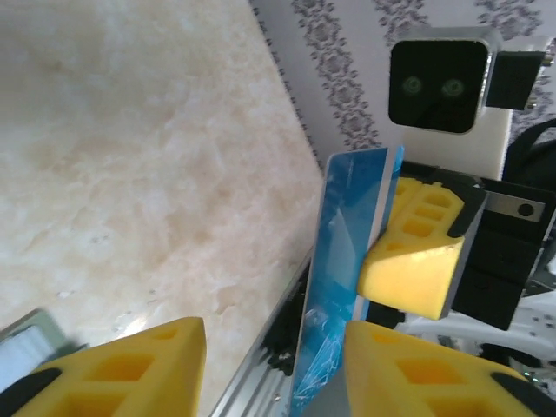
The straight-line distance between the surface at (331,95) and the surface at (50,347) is 0.59 meters.
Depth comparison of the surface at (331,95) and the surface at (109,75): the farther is the surface at (331,95).
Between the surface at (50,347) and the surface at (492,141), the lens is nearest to the surface at (492,141).
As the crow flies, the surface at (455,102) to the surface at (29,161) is 0.29 meters.
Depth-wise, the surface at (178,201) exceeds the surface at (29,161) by 0.11 meters.
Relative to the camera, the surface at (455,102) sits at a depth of 0.16 meters.
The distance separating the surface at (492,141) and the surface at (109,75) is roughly 0.33 meters.
